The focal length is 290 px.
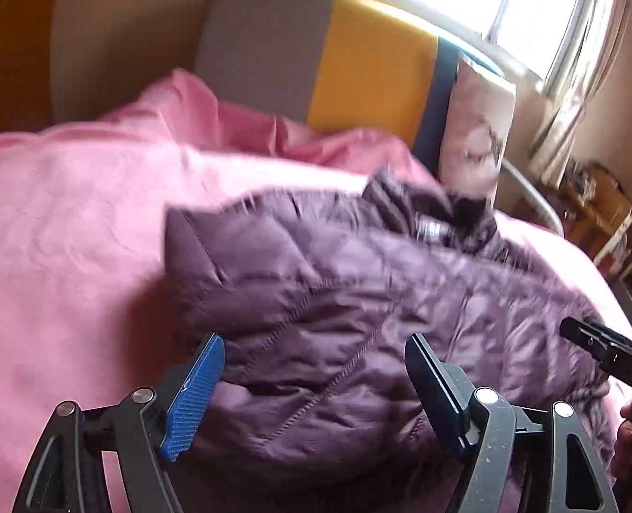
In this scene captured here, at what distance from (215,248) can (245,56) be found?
79.7 centimetres

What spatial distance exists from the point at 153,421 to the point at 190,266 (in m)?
0.12

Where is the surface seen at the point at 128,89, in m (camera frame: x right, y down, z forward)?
(-0.734, -0.664, 0.840)

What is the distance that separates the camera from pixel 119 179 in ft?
0.85

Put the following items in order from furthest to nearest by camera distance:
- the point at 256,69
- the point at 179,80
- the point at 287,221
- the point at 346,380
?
the point at 256,69
the point at 179,80
the point at 287,221
the point at 346,380

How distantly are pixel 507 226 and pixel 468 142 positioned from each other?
55.3 centimetres

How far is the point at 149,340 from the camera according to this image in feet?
0.54

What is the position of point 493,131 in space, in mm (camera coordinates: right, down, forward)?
(622, -447, 829)

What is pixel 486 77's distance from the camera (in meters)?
0.74

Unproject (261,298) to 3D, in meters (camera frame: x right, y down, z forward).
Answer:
(-0.029, 0.022, 0.154)

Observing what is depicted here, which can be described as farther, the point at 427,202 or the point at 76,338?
the point at 427,202

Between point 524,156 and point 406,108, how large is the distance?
104.9 cm

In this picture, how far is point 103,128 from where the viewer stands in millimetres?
318

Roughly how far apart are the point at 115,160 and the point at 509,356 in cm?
43.0

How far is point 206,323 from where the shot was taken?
148 millimetres

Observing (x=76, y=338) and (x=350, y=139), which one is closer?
(x=76, y=338)

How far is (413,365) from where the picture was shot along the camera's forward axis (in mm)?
101

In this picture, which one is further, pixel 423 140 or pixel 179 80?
pixel 423 140

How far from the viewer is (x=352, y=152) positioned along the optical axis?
0.80 m

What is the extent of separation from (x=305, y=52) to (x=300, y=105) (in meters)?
0.17

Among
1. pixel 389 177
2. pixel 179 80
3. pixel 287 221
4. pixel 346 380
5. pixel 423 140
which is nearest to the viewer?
pixel 346 380

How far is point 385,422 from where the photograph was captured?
0.393ft

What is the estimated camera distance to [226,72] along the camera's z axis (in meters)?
0.71
